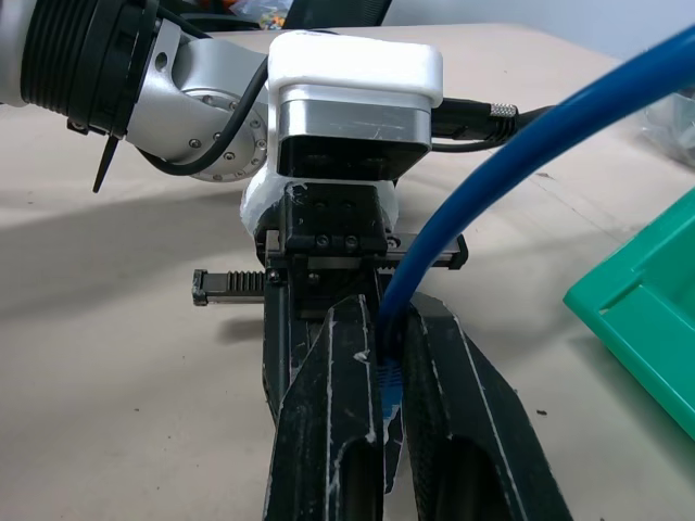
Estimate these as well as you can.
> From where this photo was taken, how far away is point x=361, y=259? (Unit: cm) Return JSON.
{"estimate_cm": 14.5}
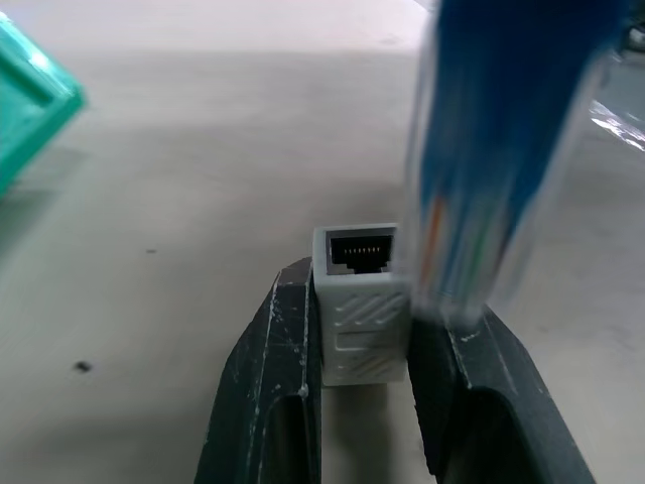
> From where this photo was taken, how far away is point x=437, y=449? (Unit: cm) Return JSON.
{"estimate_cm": 6.7}
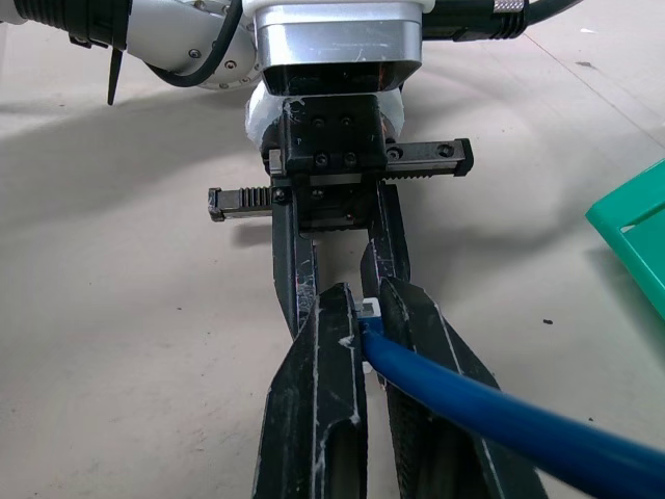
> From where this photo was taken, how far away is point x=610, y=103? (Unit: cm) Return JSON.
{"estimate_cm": 23.6}
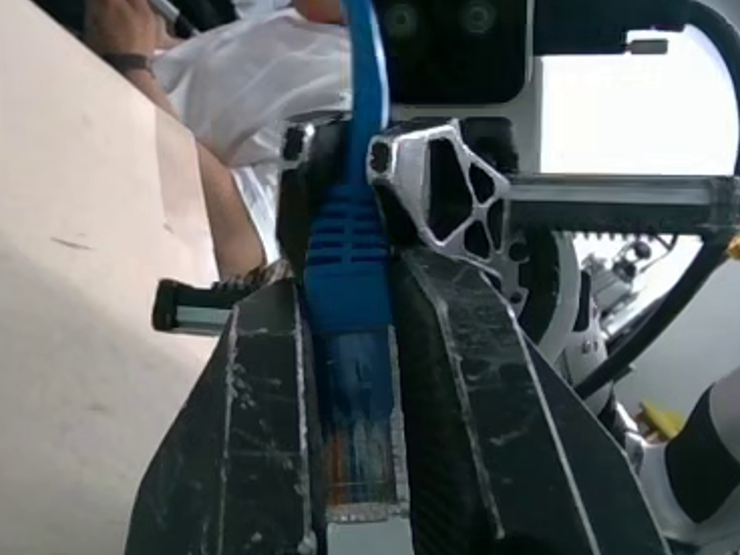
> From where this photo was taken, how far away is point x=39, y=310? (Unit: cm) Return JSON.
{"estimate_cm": 29.5}
